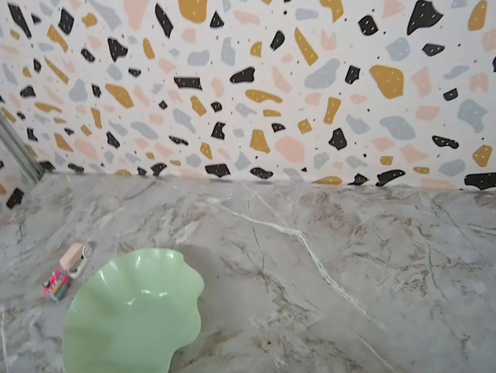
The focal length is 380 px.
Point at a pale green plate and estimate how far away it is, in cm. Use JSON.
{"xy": [131, 316], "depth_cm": 63.4}
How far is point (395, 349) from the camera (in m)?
0.509
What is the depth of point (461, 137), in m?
0.598
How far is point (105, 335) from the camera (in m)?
0.611
